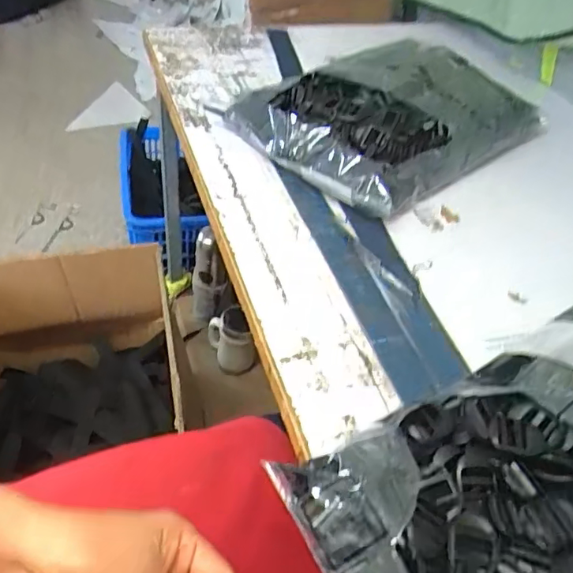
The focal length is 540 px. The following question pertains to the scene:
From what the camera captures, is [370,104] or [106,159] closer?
[370,104]

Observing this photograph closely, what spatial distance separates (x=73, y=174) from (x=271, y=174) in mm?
1237

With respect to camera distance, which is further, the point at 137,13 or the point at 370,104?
the point at 137,13

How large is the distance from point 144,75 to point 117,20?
0.622 m

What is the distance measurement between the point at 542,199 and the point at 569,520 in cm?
56.3

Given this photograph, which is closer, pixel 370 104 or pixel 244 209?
pixel 244 209

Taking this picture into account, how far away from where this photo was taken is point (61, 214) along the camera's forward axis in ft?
5.342

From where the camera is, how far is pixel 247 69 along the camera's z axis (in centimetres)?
83.2

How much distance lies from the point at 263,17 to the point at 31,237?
0.913m

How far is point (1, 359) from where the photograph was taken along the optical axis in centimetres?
97.1

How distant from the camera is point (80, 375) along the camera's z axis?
1.012 metres

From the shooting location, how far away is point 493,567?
1.101 feet

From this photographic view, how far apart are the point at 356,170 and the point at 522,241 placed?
386 millimetres

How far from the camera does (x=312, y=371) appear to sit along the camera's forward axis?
451 mm

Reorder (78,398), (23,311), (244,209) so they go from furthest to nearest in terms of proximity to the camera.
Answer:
(78,398) → (23,311) → (244,209)

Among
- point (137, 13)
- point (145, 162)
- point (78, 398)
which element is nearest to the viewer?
point (78, 398)

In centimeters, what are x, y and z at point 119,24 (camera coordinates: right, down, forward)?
(-75.4, -118.1, 242.3)

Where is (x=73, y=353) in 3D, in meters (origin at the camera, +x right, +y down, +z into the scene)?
(-0.403, 0.128, 1.017)

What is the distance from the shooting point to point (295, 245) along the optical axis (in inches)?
21.96

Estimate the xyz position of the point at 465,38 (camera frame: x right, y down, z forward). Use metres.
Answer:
(0.337, -0.468, 1.013)

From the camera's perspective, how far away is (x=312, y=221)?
59.5cm

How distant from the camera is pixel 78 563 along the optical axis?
0.279 meters

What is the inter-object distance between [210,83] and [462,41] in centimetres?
52.9
